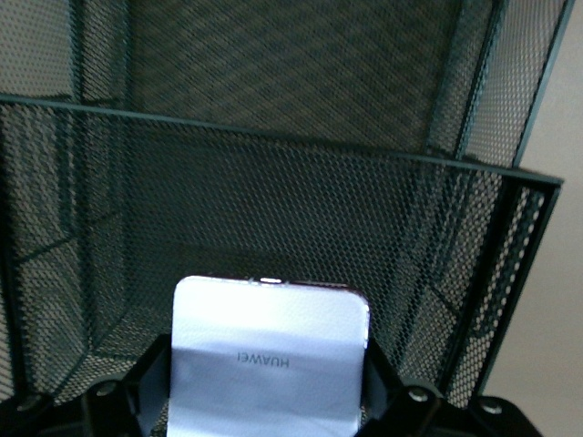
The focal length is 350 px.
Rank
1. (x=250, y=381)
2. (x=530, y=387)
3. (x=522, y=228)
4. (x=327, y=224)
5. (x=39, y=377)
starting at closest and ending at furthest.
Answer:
(x=250, y=381) < (x=522, y=228) < (x=39, y=377) < (x=327, y=224) < (x=530, y=387)

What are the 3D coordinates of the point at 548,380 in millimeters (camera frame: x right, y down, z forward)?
(260, 163, 356)

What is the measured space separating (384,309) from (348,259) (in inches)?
2.22

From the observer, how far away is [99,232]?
26.2 centimetres

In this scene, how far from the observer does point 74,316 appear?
242mm

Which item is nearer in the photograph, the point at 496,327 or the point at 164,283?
the point at 496,327

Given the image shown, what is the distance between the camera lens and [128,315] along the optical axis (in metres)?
0.32

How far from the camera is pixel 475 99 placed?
20.8cm

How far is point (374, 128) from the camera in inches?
11.04

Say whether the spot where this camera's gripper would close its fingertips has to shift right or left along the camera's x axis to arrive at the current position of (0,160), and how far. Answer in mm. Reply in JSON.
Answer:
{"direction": "left", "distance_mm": 124}

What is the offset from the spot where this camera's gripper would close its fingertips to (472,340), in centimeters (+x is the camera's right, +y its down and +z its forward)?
(10.4, 0.3, 2.0)

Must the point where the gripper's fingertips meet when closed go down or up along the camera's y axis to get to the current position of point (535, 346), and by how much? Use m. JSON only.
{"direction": "down", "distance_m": 0.065}

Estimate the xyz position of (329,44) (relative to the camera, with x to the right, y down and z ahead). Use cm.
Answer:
(2.6, -13.1, 26.1)

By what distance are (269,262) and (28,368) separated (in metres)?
0.18

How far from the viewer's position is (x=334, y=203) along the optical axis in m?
0.29

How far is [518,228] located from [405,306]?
128mm

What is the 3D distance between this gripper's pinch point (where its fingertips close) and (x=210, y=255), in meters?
0.16

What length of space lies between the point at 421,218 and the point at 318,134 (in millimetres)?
104

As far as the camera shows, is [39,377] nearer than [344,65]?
Yes

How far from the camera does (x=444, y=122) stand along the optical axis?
25.5cm

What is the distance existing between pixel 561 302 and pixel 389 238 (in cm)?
18.3

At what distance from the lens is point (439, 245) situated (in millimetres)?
229

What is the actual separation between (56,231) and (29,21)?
6.61 inches

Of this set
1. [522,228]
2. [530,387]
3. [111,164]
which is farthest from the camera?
[530,387]

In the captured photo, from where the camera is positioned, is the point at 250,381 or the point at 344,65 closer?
the point at 250,381

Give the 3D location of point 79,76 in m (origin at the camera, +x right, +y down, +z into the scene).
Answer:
(-0.129, -0.086, 0.211)

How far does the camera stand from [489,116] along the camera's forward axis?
19.2 centimetres
